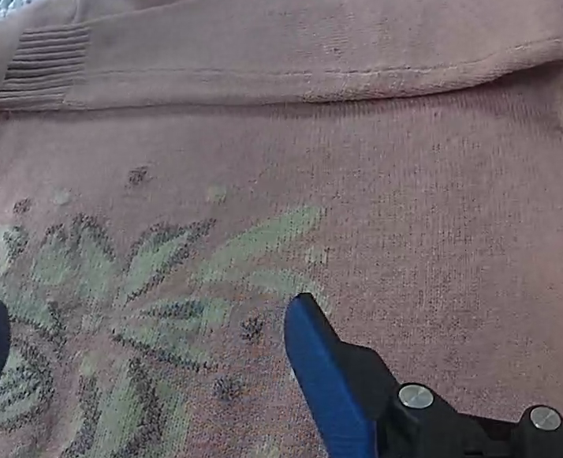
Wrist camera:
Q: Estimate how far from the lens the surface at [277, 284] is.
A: approx. 24.8 cm
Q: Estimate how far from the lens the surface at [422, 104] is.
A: approx. 27.6 cm
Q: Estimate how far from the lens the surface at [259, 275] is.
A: approx. 25.2 cm
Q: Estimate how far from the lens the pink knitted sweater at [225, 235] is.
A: approx. 26.6 cm
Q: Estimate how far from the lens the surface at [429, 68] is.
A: approx. 28.0 cm
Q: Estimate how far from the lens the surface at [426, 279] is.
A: approx. 23.2 cm
